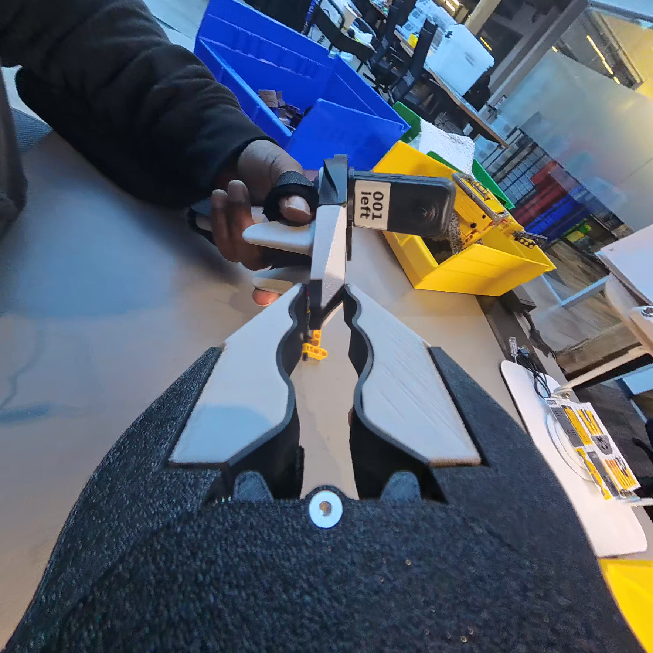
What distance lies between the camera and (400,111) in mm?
644

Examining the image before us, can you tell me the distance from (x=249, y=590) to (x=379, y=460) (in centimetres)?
3.8

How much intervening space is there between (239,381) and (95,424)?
13.1 centimetres

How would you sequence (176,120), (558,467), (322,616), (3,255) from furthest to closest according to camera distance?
(558,467), (176,120), (3,255), (322,616)

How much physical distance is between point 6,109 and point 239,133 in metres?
0.136

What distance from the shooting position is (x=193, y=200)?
278mm

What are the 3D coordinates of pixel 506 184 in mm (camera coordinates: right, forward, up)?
(2982, 4822, 2357)

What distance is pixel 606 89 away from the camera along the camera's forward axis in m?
3.723

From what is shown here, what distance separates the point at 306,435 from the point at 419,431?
163mm

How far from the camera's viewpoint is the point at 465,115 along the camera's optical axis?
9.765ft

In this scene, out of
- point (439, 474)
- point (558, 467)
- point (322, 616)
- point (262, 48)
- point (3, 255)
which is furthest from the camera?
point (262, 48)

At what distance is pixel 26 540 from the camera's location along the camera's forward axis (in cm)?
12.9

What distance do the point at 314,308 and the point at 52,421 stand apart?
14.5 centimetres

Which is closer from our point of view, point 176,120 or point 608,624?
point 608,624

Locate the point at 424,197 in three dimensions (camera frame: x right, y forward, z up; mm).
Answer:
(76, 229, 101)

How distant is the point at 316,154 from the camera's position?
0.423m

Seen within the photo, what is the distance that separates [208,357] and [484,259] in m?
0.397

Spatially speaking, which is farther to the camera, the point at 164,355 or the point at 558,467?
the point at 558,467

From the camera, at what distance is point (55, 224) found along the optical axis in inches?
8.14

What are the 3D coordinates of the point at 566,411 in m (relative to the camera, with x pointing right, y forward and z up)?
(0.347, 0.432, -0.122)

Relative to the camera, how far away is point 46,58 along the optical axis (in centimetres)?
21.3

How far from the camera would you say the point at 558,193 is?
13.311 ft

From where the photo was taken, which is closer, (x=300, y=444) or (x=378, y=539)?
(x=378, y=539)
